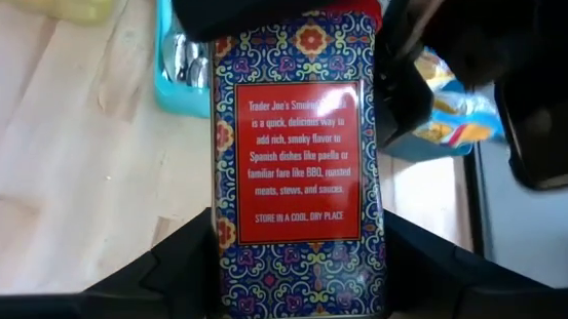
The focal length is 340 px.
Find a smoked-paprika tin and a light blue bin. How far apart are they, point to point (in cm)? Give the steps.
Smoked-paprika tin: at (299, 207), depth ≈ 8.0 cm
Light blue bin: at (184, 100), depth ≈ 29.7 cm
Gap across the image ≈ 10.6 cm
Depth gap = 29.7 - 8.0 = 21.7 cm
Total distance = sqrt(gap across the image^2 + depth gap^2) = sqrt(10.6^2 + 21.7^2) = 24.2 cm
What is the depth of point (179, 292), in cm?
6.7
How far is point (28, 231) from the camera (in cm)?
25.1
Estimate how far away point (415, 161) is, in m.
0.437
